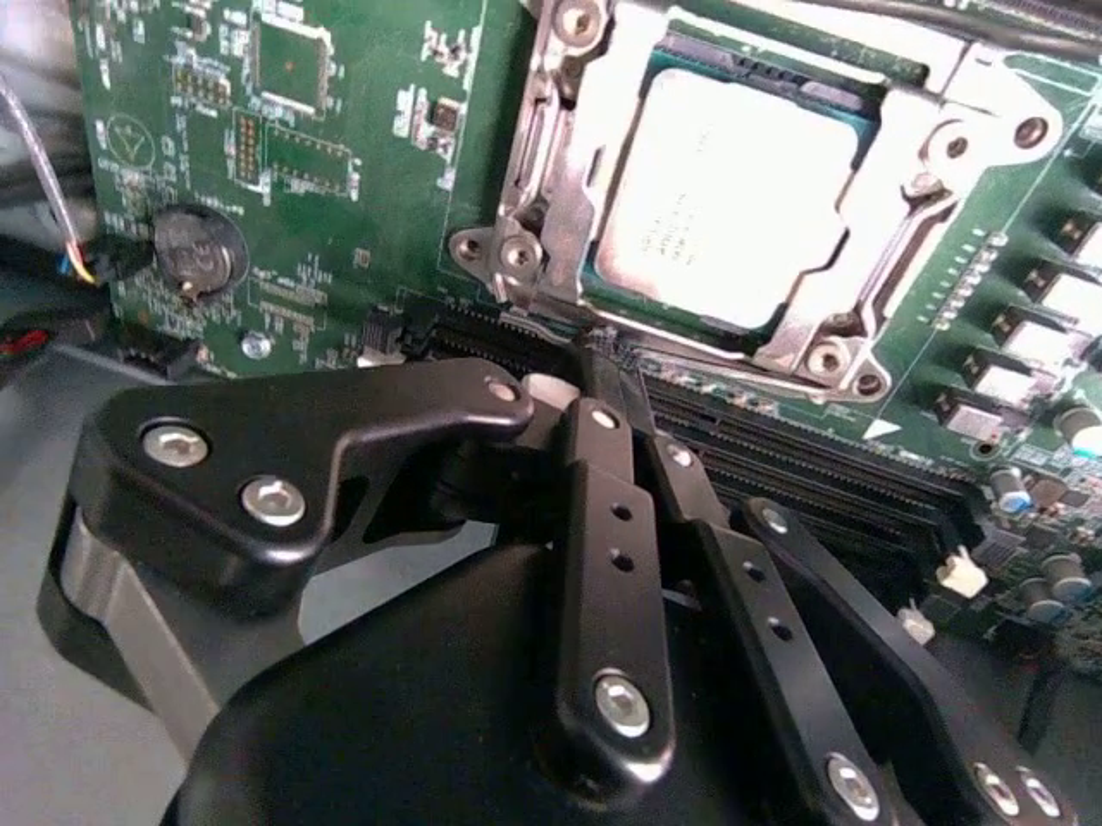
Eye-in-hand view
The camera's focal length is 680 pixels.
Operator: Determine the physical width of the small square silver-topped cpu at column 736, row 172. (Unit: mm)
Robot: 43 millimeters
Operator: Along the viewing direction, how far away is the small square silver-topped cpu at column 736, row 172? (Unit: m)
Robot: 0.126 meters
